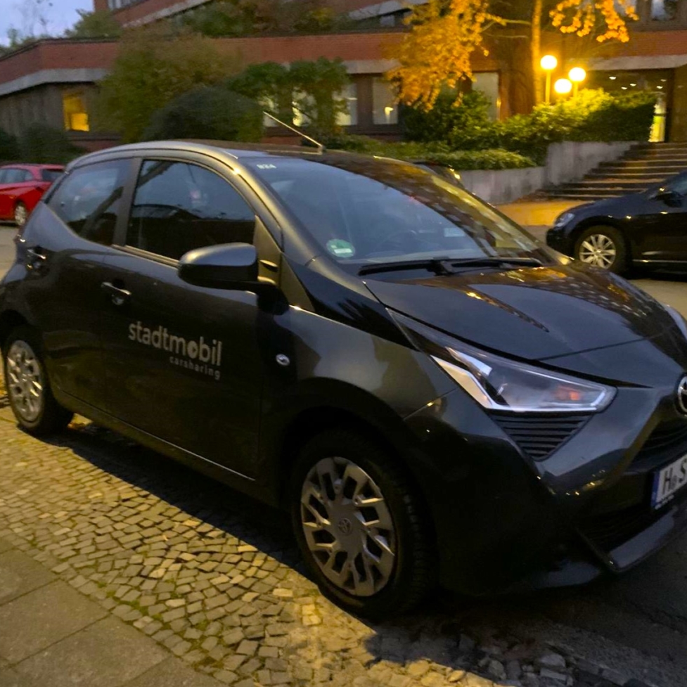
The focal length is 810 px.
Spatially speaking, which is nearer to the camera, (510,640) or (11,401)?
(510,640)

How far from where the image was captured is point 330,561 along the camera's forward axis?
2.93 meters

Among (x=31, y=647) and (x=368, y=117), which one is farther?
(x=368, y=117)

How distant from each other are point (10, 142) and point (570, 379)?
33.1 meters

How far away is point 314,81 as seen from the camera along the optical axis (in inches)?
971

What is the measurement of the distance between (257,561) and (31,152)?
89.4 ft

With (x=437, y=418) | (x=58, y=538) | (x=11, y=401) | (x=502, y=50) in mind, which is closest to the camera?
(x=437, y=418)

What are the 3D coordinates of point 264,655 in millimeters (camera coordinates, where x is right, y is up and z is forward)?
(-261, -1035, 2681)

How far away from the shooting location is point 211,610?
2.96m

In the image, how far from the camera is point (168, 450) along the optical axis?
3649 millimetres

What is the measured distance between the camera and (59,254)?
4303 mm

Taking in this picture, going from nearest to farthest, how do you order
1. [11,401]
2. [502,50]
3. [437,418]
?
1. [437,418]
2. [11,401]
3. [502,50]

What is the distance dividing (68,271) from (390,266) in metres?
1.93

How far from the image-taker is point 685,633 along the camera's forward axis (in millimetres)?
2784

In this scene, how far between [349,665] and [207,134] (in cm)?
1939

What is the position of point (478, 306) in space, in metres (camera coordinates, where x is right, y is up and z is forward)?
(0.47, 0.13, 2.83)

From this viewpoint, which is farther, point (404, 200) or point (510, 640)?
point (404, 200)

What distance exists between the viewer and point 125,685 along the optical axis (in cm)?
254

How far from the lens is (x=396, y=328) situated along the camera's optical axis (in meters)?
2.71

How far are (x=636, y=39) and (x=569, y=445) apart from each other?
2720 centimetres

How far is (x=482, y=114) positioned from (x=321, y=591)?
23034 mm

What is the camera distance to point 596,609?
9.70 ft

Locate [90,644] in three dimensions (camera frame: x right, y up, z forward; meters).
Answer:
(-0.86, -1.03, 2.76)
